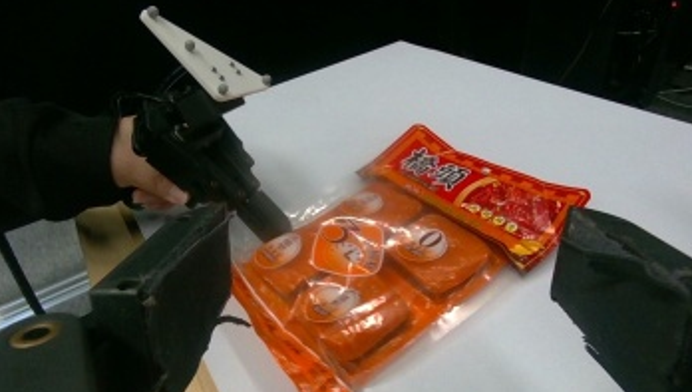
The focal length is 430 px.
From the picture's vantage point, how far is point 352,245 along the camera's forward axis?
310mm

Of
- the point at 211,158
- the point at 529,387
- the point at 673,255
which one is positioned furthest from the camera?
the point at 211,158

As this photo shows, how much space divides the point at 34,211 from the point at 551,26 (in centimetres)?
156.8

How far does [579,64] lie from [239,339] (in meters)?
1.609

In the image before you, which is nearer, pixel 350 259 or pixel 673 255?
pixel 673 255

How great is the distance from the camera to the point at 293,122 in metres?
0.544

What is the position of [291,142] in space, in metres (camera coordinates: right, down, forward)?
(-0.063, -0.061, 0.501)

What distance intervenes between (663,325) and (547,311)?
231 mm

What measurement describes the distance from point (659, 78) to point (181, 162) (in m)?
1.757

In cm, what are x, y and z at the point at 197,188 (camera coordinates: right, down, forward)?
(-10.8, -0.6, 31.8)

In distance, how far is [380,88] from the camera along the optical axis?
0.596 m

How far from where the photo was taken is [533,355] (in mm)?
252

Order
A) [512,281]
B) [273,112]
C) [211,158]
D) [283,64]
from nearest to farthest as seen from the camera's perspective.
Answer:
[512,281] → [211,158] → [273,112] → [283,64]

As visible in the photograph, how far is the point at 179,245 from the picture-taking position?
0.075m

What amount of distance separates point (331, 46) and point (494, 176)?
1.152 metres

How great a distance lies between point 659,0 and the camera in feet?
5.190

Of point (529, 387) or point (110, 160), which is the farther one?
point (110, 160)

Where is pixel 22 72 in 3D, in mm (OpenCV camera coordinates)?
(-672, -256, 906)

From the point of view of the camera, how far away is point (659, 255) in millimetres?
69

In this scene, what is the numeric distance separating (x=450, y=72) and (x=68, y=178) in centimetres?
48.3

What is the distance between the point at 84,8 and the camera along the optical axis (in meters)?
0.931

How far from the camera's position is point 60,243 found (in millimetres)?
1459

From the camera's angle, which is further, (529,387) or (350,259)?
(350,259)
